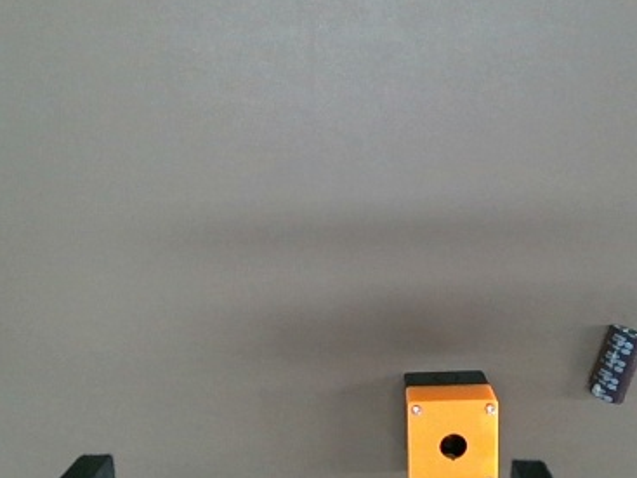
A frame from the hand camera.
Tell me the distance from the camera to the point at (61,416). A rough figure will do. Depth: 621 millimetres.
Estimate how far from the lens the point at (606,185) is. A rough figure will do. Around 548 millimetres.
Checking: how far is the point at (476,424) from my camera right now? A rough figure will do. I'd estimate 531 millimetres.
The point at (61,416) is how far from the point at (328,39)? A rough figure will do. 408 millimetres or so.
What's the 3D distance the point at (452,419) to the point at (212,285)? A rough figure will do. I'd say 230 millimetres.
Distance of the point at (415,143) from the lens? A rough figure will do. It's roughly 553 millimetres from the lens.
Say the depth of the point at (328,39). A rough figure will do. The depth is 542 millimetres.
The point at (452,419) closer than 1000 millimetres to the lens? Answer yes or no. yes
